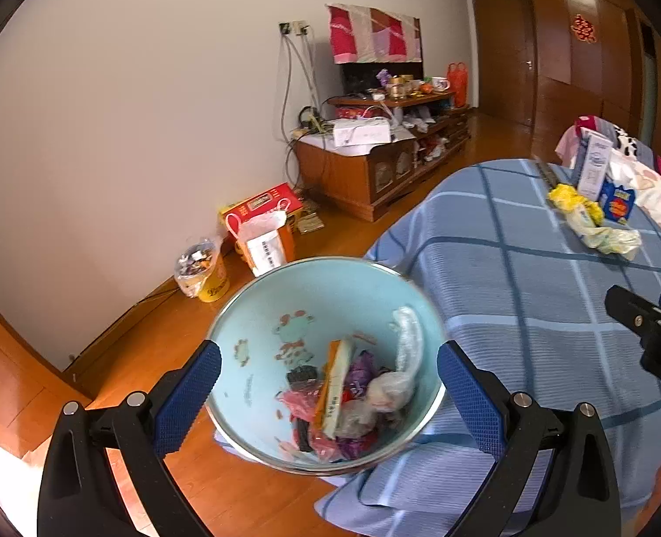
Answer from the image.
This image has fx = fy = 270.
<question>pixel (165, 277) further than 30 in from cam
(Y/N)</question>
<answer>Y</answer>
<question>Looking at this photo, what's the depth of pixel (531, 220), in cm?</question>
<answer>The camera is 28.8 cm from pixel (531, 220).</answer>
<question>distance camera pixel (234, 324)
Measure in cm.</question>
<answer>Looks like 26.9 cm.</answer>
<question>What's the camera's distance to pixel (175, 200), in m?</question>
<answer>About 1.031 m.</answer>
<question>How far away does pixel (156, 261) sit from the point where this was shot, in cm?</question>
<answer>I'd estimate 106.6 cm.</answer>
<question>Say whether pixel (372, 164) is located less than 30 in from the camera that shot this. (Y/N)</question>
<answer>N</answer>
